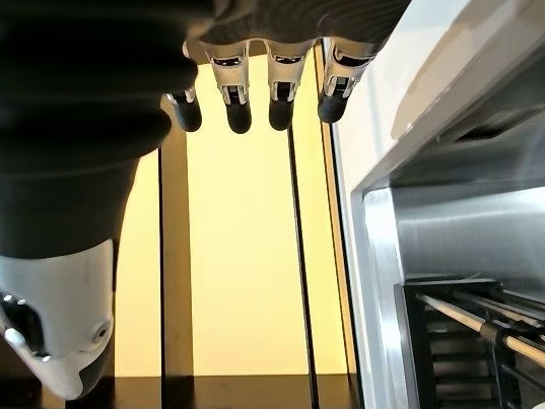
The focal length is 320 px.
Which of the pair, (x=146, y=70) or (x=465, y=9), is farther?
(x=465, y=9)

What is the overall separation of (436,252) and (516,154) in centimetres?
16.8

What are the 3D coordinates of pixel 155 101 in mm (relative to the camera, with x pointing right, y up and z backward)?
(-22, 19, -60)

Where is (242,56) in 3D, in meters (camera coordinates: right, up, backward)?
(-0.011, 0.050, -0.111)

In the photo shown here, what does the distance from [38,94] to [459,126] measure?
0.166 meters

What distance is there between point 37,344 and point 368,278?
1.154 feet

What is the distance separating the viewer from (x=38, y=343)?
60mm

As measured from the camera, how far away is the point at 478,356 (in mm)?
304

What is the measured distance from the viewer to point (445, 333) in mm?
322

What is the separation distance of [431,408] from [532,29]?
327 mm

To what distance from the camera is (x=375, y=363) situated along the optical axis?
0.362 metres

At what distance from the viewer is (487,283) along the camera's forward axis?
0.318 meters

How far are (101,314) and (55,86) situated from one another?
0.049 metres

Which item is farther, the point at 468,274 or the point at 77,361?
the point at 468,274

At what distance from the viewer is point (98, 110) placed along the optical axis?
5.0cm

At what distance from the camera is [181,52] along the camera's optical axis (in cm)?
6.1

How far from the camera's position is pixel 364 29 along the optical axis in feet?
0.275

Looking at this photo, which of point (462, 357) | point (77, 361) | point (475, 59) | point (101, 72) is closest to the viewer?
point (101, 72)

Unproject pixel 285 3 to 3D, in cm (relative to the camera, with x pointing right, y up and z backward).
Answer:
(0.2, 4.2, -7.0)

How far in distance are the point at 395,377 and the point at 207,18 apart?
38.7cm

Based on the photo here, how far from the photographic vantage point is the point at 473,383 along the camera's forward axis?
0.310 m

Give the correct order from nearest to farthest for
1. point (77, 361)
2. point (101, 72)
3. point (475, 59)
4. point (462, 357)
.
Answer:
point (101, 72)
point (77, 361)
point (475, 59)
point (462, 357)

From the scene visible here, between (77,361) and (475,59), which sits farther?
(475,59)
